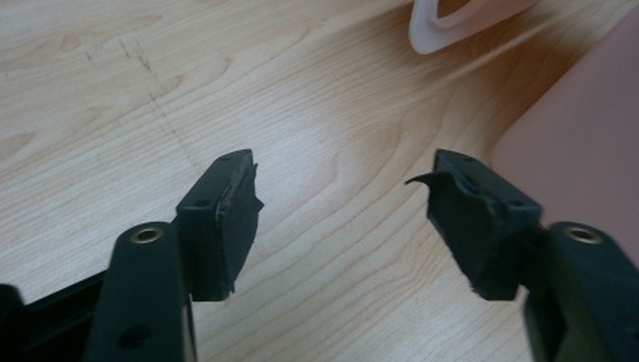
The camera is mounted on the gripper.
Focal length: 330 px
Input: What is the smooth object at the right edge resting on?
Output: A wood-grain surface
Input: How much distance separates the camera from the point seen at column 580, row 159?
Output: about 14.7 cm
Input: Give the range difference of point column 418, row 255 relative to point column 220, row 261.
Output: about 9.2 cm
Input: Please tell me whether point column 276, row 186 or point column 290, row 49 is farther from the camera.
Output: point column 290, row 49
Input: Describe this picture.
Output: A black two-fingered gripper is open over a light wood-grain surface, with a smooth pinkish object on the right and part of a pale, curved plastic-looking piece at the top.
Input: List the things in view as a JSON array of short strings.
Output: ["black gripper fingers", "light wood-grain surface", "smooth pinkish object", "pale curved plastic-looking piece"]
